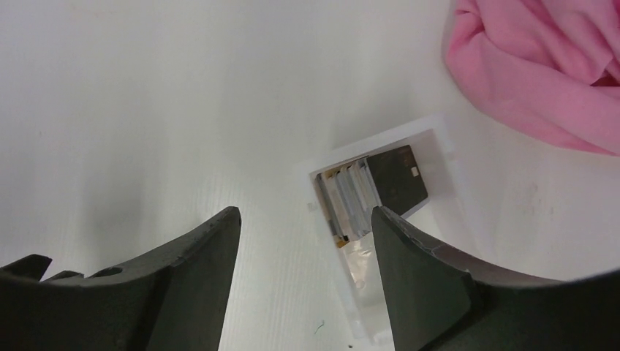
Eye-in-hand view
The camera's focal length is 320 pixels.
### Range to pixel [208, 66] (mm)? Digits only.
327

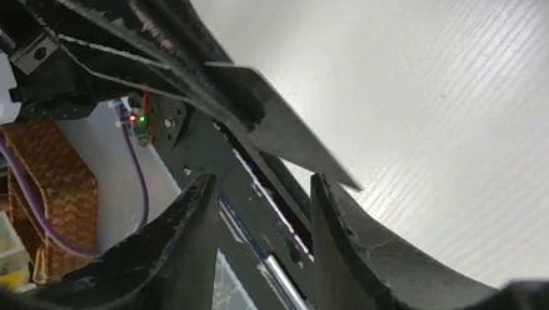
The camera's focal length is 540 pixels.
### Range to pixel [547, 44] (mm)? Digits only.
271

